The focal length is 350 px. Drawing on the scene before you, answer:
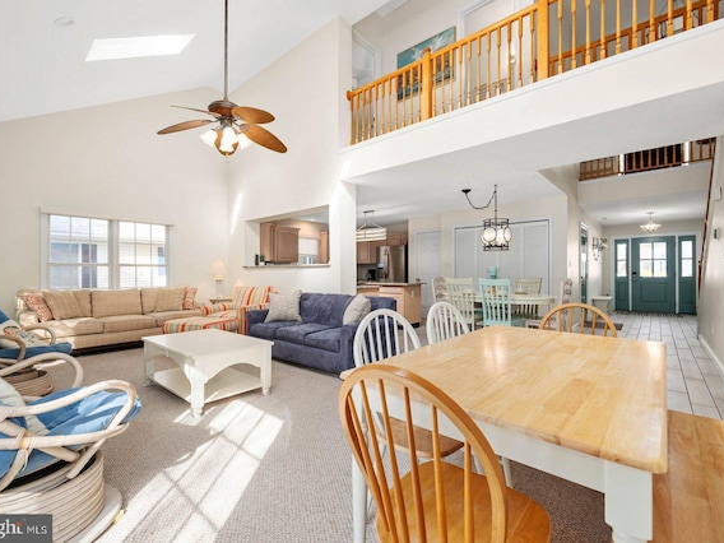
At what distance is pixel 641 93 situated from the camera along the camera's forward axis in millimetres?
2467

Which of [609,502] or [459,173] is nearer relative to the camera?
[609,502]

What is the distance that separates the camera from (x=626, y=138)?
3.07 metres

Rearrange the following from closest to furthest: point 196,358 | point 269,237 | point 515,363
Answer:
1. point 515,363
2. point 196,358
3. point 269,237

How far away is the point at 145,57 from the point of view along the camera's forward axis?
440cm

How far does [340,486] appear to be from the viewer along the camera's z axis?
5.84ft

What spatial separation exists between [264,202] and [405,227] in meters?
4.40

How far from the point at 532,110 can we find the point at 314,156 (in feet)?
9.98

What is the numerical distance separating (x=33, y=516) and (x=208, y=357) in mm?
1397

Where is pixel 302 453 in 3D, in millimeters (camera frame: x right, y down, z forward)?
(-355, 1101, 2119)

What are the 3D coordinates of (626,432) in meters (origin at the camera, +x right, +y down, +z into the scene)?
(0.60, 0.37, 0.77)

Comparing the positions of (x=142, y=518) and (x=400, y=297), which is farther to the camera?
(x=400, y=297)

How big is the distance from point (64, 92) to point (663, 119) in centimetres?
632

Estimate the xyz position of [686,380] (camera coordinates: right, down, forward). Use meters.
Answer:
(3.26, 1.09, 3.39)

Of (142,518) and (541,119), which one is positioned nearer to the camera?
(142,518)

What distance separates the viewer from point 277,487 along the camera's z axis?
5.86 ft

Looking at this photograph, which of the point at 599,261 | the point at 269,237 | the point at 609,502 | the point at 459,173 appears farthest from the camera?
the point at 599,261

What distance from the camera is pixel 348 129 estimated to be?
4.88 metres

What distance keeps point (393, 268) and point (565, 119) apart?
20.6 feet

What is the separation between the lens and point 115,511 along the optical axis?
1599 millimetres

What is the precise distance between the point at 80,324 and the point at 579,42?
890cm

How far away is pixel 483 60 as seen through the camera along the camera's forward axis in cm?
516

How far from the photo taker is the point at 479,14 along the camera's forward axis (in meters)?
5.17
